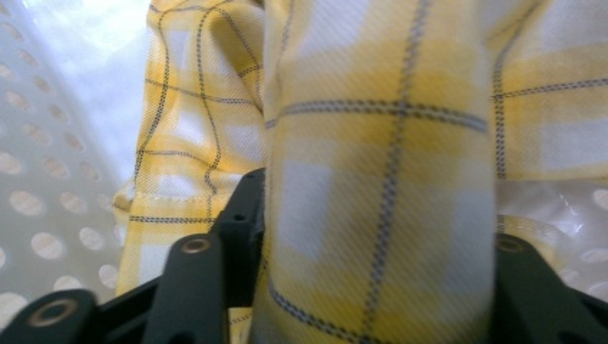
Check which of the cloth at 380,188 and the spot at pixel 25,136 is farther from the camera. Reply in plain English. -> The farther one is the spot at pixel 25,136.
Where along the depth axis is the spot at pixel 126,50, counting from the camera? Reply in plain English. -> Depth: 14.2 cm.
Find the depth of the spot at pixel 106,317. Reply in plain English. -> 6.0 cm, roughly.
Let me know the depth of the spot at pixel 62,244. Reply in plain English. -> Depth: 9.3 cm.
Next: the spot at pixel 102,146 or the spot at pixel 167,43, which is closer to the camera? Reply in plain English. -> The spot at pixel 167,43 is nearer.
